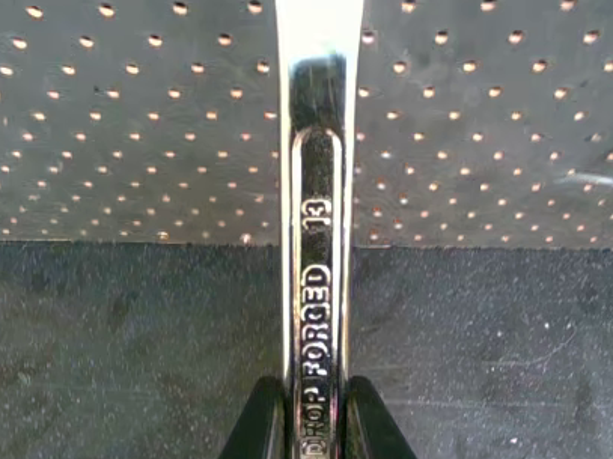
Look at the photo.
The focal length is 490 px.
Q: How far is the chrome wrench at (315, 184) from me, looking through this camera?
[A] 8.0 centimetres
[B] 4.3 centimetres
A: A
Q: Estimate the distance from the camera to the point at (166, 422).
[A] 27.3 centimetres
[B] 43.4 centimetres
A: A
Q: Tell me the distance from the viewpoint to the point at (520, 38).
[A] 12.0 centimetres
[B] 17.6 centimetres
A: B
